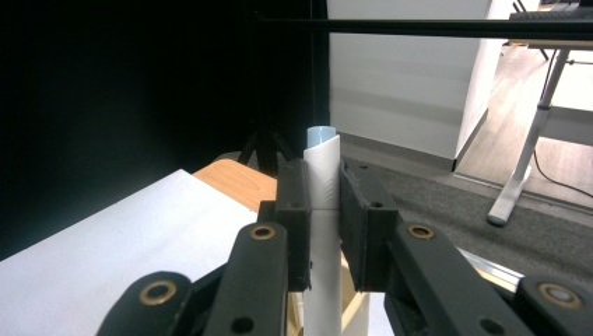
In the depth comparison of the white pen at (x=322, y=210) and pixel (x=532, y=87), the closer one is the white pen at (x=322, y=210).
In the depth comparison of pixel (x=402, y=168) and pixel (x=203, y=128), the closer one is pixel (x=203, y=128).
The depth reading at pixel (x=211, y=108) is 1.2 meters.
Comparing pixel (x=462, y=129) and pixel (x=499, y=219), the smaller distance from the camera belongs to pixel (x=499, y=219).
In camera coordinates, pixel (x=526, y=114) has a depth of 2.0 meters.
